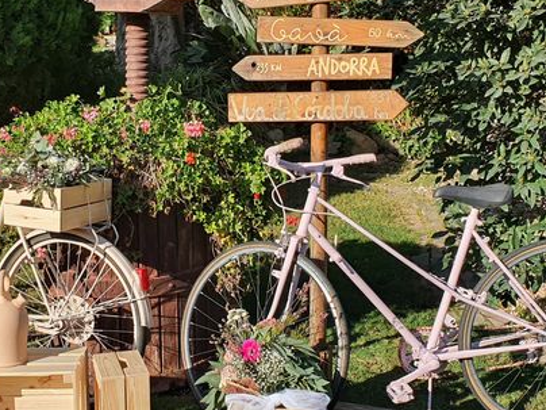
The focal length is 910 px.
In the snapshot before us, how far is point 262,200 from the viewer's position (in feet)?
15.7

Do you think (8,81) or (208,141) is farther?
(8,81)

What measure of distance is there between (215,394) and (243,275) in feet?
2.79

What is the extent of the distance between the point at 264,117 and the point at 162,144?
1.76 ft

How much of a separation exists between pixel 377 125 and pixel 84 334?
23.3 ft

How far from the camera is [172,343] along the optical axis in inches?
188

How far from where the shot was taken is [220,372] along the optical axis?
13.4 ft

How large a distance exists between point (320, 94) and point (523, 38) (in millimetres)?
1390

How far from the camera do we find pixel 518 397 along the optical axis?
484 cm

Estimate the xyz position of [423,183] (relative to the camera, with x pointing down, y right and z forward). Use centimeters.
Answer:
(-23, 163, 990)

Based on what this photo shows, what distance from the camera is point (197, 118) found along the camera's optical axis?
4.91 metres

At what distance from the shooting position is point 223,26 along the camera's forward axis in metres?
9.61

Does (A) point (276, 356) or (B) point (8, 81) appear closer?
(A) point (276, 356)

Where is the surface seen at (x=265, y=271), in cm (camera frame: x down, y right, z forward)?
(46, -5, 634)

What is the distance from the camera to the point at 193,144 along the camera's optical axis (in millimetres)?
4588

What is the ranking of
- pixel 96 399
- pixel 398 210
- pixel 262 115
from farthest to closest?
pixel 398 210, pixel 262 115, pixel 96 399

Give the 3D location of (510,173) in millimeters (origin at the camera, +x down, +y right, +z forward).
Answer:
(-181, 1384, 5366)

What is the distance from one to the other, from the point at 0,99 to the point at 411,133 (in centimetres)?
345

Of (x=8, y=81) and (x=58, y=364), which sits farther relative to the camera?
(x=8, y=81)

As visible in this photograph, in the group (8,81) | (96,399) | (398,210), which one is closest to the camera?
(96,399)

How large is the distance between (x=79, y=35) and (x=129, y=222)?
12.7 ft

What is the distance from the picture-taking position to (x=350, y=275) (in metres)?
4.35

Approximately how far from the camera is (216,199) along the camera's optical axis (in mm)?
4710
